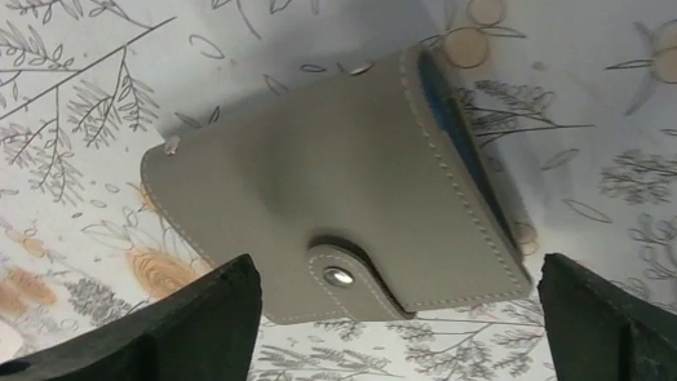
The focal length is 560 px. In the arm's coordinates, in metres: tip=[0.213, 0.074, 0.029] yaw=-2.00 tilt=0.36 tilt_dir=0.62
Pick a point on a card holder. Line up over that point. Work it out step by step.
Card holder: pixel (331, 181)
Spot straight below the gripper: (407, 245)
Gap right in the image ≈ -0.021 m
Gap up in the image ≈ 0.017 m
Image right, in the arm's axes = (cos(yaw), sin(yaw)) = (cos(-2.00), sin(-2.00)) = (-0.416, -0.909)
Image up, in the arm's axes = (-sin(yaw), cos(yaw)) = (0.909, -0.416)
Move = gap right × image right + gap up × image up = -0.021 × (-0.416, -0.909) + 0.017 × (0.909, -0.416) = (0.024, 0.012) m
Goal = tip + move = (0.213, 0.074) + (0.024, 0.012) = (0.237, 0.086) m
Distance to move = √(0.024² + 0.012²) = 0.027 m
Lined up already (within 0.02 m)? 0.027 ≥ 0.02, so no
